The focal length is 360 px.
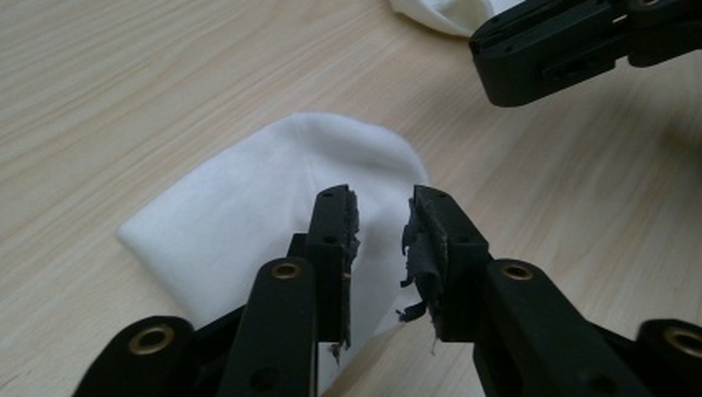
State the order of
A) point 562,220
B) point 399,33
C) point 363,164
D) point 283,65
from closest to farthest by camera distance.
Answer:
point 363,164
point 562,220
point 283,65
point 399,33

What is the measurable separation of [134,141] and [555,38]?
16.5 cm

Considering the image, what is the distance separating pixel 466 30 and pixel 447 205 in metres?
0.151

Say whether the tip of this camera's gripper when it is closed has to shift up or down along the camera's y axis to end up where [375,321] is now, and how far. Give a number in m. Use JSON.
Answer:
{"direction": "down", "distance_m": 0.031}

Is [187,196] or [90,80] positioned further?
[90,80]

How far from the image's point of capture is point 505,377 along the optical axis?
6.2cm

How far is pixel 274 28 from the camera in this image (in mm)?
201

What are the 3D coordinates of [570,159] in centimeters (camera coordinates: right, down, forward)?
(10.6, -1.9, 17.2)

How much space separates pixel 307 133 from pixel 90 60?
0.135 meters

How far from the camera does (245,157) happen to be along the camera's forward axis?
5.18 inches

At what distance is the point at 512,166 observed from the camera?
0.167m

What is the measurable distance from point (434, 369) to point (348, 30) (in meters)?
0.179

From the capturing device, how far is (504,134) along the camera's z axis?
0.579ft

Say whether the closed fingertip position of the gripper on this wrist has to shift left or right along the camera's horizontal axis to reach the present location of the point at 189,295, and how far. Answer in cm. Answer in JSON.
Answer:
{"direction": "left", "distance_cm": 5.8}

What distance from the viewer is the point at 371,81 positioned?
187 mm

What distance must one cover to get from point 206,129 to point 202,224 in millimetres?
58

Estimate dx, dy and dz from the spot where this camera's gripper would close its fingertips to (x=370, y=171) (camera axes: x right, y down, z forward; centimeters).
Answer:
(-0.3, -1.6, 0.4)

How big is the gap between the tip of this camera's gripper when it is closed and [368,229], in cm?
0.6

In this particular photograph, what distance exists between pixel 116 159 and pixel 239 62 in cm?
7.7

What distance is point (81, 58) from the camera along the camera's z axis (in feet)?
0.577

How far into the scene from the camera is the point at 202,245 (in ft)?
0.376

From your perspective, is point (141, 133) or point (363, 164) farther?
point (141, 133)

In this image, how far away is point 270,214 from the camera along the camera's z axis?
0.118 metres

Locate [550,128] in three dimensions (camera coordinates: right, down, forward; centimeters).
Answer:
(10.1, -3.6, 18.2)

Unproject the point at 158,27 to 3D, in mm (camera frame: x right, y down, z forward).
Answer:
(-104, -93, 193)

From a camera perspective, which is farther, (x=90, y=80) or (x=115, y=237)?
(x=90, y=80)

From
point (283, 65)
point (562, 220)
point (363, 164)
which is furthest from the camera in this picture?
point (283, 65)
